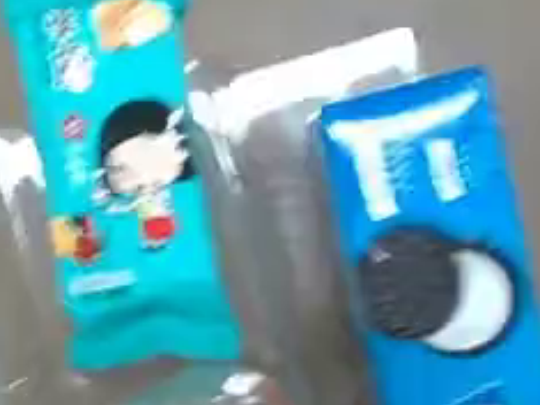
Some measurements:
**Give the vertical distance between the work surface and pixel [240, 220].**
0.0 inches

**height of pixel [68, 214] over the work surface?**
4.9 inches

